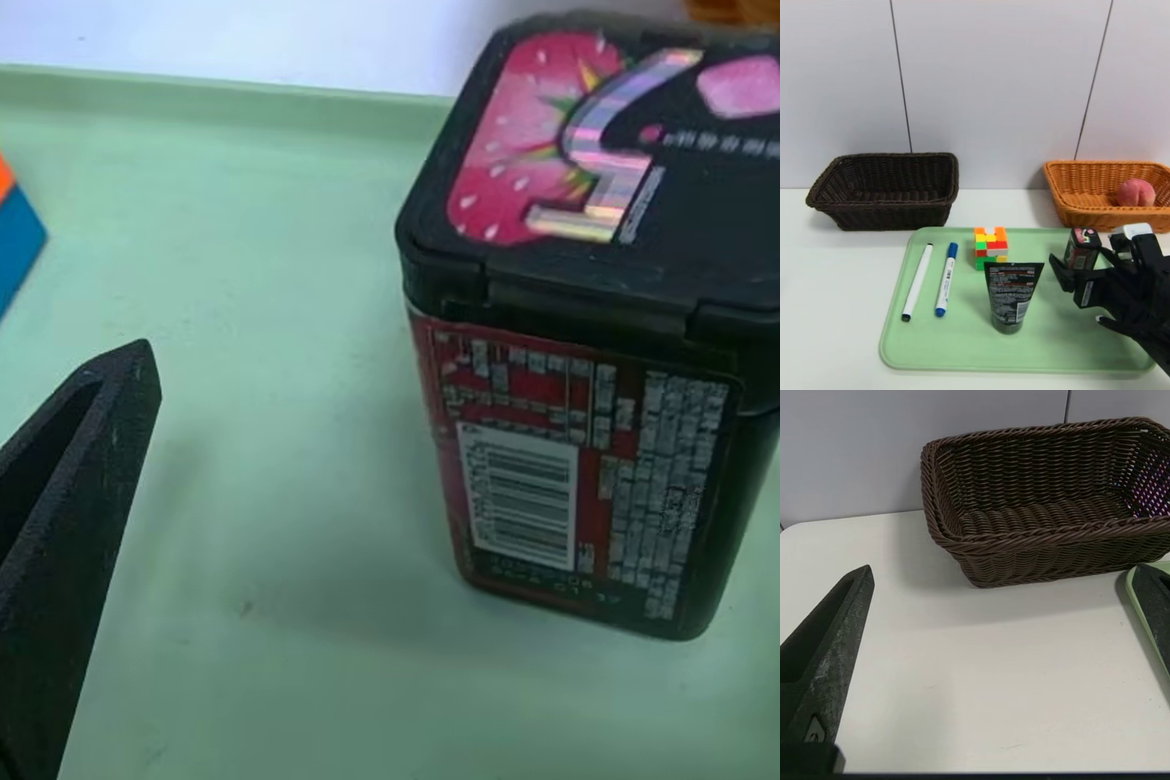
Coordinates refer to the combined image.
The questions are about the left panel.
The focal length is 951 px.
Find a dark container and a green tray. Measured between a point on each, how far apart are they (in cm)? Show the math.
Dark container: at (623, 319), depth ≈ 9.5 cm
Green tray: at (250, 696), depth ≈ 15.6 cm
Offset in the image plane ≈ 7.4 cm
Depth offset = 15.6 − 9.5 = 6.1 cm
Straight-line distance = √(offset in the image plane² + depth offset²) = √(7.4² + 6.1²) = 9.6 cm
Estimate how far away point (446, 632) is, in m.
0.160
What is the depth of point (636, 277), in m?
0.093
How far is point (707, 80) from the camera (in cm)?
10.8
